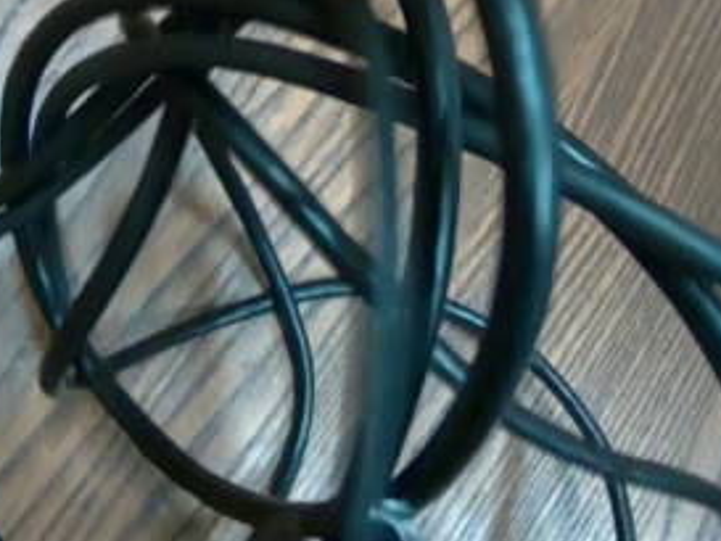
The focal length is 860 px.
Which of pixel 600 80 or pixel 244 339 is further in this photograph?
pixel 600 80

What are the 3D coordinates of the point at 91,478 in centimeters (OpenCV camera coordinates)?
(-6.3, 4.9, 19.9)

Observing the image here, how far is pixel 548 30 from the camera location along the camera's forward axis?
0.25 metres

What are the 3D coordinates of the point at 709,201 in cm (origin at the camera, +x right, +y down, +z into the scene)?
(10.9, -2.1, 26.9)

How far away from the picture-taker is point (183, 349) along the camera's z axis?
209 mm

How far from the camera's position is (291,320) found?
216mm

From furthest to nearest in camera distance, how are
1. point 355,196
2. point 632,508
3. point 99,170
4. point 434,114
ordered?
point 632,508, point 355,196, point 99,170, point 434,114

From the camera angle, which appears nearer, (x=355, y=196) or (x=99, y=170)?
(x=99, y=170)

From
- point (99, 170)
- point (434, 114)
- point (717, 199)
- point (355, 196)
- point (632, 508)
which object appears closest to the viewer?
point (434, 114)

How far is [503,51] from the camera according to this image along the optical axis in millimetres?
72

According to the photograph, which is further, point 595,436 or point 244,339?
point 595,436

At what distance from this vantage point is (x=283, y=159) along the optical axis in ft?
0.72

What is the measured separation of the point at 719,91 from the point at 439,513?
16.1cm

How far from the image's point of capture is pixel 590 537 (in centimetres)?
24.3

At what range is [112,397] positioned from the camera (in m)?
0.20

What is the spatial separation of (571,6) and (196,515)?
0.591ft

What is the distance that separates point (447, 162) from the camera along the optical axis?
0.277 feet

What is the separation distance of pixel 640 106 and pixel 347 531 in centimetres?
21.2

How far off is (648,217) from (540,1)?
0.613 feet

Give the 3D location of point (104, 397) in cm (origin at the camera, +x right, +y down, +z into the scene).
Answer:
(-5.9, 2.9, 19.8)

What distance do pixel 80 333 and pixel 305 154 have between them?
0.240ft

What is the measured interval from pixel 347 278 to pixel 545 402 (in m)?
0.07

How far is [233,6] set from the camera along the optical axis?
10.3cm
